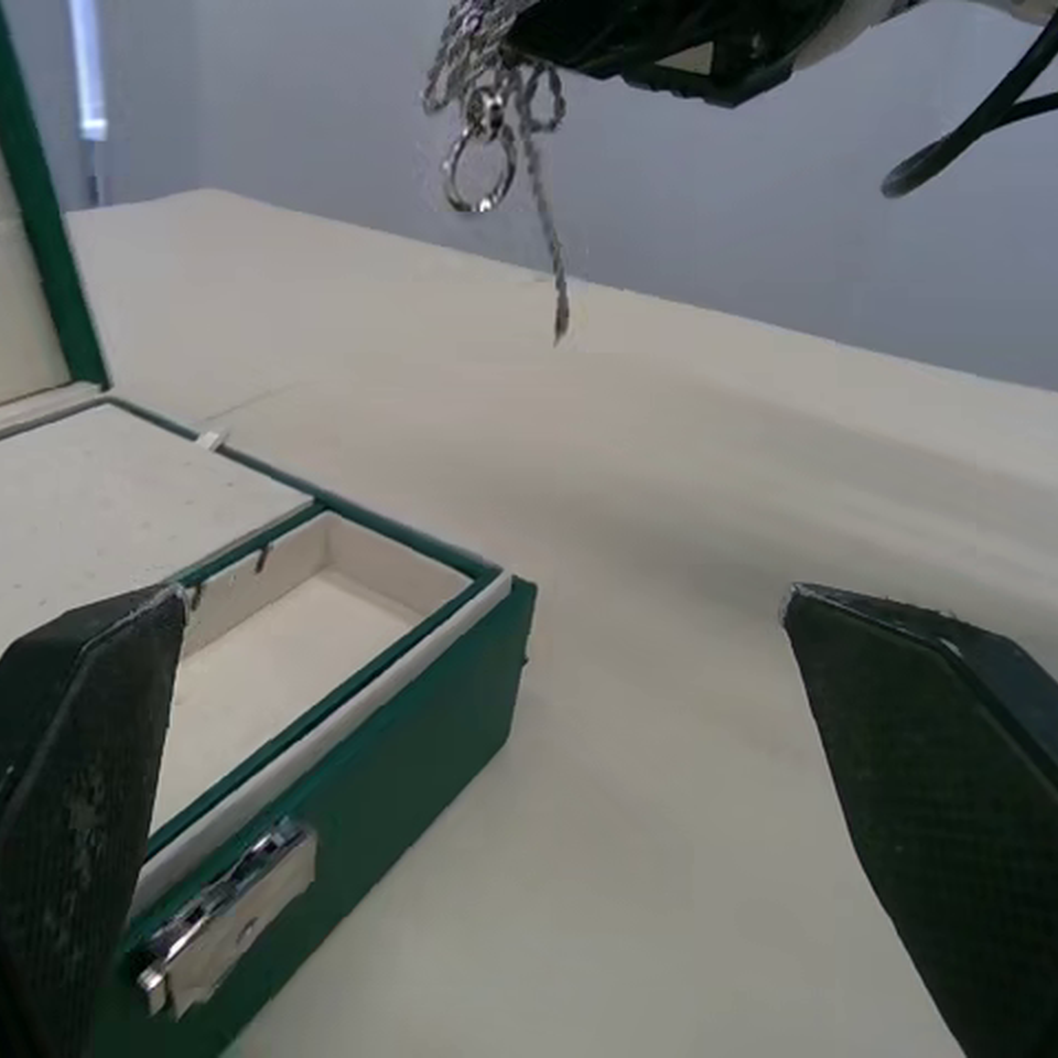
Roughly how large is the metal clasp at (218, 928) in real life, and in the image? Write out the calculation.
Real size ≈ 3.6 cm
Opposite edges: (147, 1000), (314, 833)
Size in pixels = √((314 − 147)² + (1000 − 833)²) = 236 px
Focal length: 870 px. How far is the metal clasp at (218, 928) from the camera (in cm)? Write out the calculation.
Distance = focal length × real size / size in pixels = 870 × 3.6 / 236 = 13.3 cm
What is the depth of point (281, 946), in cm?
17.4
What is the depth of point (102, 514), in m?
0.232
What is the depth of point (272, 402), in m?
0.433
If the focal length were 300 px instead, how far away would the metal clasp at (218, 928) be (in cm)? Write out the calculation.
Distance = focal length × real size / size in pixels = 300 × 3.6 / 236 = 4.6 cm
